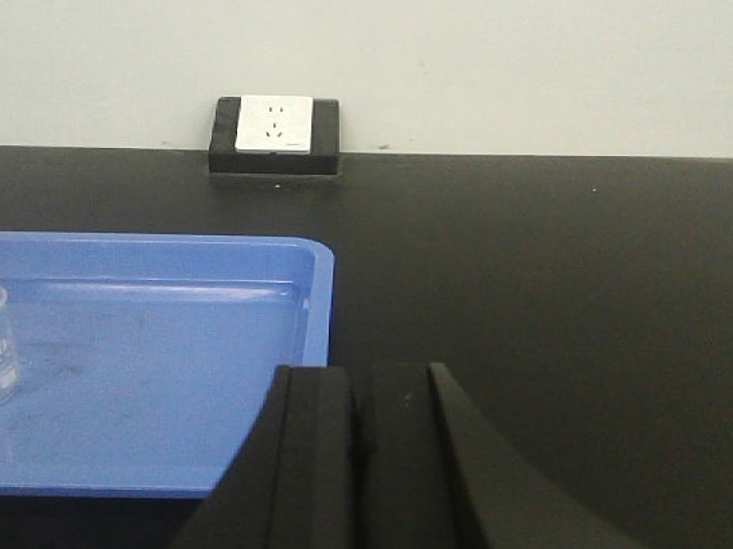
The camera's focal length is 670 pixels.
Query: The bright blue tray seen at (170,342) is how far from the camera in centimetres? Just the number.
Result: 46.1
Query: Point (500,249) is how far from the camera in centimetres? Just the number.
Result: 60.9
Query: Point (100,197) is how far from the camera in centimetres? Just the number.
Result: 68.4
